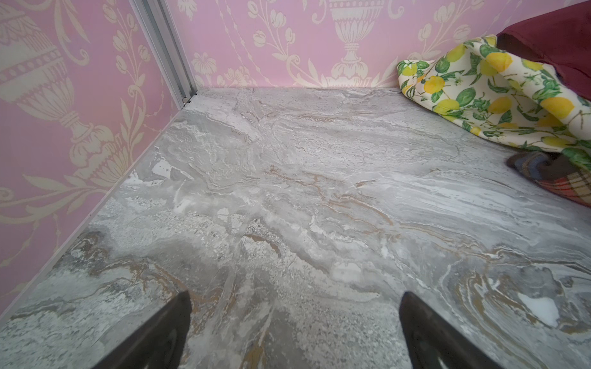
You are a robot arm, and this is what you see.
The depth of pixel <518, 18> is 310 mm.
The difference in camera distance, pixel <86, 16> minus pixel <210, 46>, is -124 mm.
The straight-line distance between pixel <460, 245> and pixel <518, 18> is 358 mm.
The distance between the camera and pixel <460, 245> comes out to 178 mm.
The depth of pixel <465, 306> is 150 mm.
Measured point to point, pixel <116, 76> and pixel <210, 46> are 158 mm apart.
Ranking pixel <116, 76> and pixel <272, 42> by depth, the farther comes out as pixel <272, 42>.
